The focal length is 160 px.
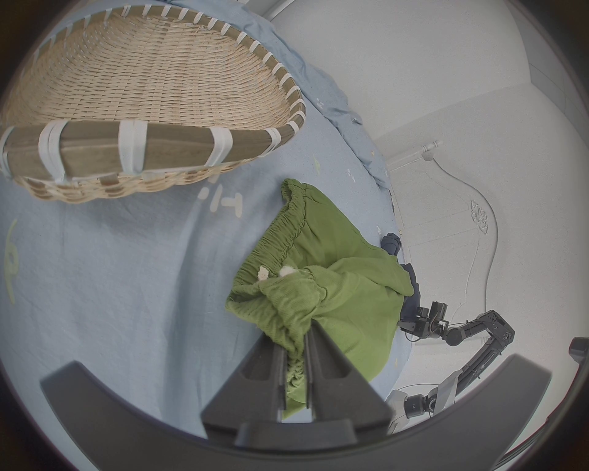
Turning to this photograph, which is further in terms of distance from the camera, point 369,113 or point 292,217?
point 369,113

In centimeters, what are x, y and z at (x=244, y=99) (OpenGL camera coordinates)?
(-5.7, 15.7, -14.4)

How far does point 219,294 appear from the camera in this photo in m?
0.11

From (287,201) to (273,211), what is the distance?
0.068 feet

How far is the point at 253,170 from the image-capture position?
169 mm

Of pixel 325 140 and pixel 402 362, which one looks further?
pixel 402 362

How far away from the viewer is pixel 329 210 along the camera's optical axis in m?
0.22

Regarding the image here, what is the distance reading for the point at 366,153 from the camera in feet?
2.09

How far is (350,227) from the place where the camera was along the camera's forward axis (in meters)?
0.26

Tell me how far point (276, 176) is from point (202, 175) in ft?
0.44

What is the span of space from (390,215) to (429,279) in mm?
453

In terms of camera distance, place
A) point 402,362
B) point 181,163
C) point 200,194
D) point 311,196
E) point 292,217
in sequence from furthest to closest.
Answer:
point 402,362, point 311,196, point 292,217, point 200,194, point 181,163

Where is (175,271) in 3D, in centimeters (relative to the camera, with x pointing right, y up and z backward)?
(-8.1, -2.4, -9.1)

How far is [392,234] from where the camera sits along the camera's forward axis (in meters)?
0.55

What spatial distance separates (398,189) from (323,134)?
1.01 metres

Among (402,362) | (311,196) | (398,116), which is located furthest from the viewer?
(398,116)

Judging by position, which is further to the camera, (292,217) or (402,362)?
(402,362)

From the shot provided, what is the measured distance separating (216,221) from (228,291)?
0.06 meters

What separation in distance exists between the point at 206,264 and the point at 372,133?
198.9 cm

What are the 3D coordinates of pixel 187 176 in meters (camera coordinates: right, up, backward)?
(-0.051, 0.029, -0.065)

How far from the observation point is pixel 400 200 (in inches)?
41.17

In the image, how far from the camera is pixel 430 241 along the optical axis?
31.85 inches

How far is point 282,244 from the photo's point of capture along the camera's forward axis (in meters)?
0.15
